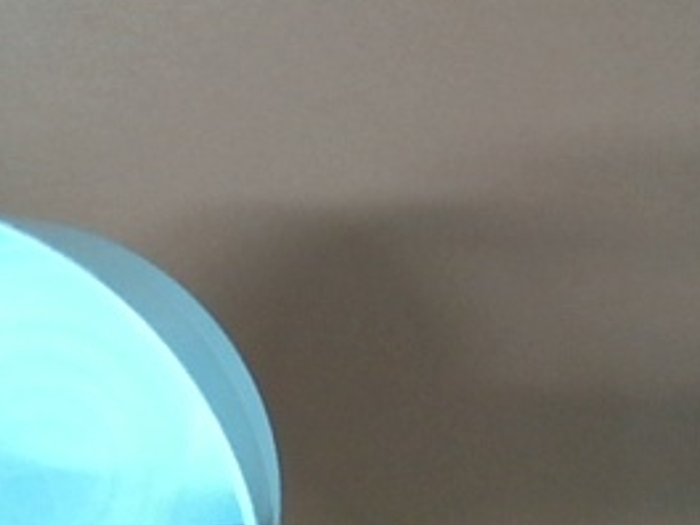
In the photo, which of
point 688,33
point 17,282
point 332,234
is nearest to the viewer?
point 17,282

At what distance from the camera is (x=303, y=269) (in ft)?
0.981

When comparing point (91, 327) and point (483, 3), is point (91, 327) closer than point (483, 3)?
Yes

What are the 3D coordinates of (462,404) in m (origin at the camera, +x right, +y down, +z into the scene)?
(0.033, 0.041, 0.302)

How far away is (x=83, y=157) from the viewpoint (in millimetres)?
298

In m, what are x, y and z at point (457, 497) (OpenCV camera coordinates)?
(0.032, 0.069, 0.308)

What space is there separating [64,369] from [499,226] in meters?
0.139

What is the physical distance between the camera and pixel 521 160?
11.26 inches

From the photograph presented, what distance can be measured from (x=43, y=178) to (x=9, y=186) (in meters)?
0.011

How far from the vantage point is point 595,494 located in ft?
0.993

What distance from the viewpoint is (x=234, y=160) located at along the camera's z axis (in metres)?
0.294

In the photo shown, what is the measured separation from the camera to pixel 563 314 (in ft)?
0.961

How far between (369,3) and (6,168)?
117mm

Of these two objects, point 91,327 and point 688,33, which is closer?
point 91,327

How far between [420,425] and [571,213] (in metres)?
0.076

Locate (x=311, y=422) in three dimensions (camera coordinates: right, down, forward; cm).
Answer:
(-1.2, 4.8, 30.8)

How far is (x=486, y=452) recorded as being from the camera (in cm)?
30.4

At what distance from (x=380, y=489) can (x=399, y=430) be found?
0.019 meters

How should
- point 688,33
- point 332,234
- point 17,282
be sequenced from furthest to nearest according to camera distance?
point 332,234, point 688,33, point 17,282

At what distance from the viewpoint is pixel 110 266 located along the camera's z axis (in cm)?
15.6

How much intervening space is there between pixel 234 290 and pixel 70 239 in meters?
0.145

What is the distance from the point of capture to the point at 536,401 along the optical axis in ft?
0.981
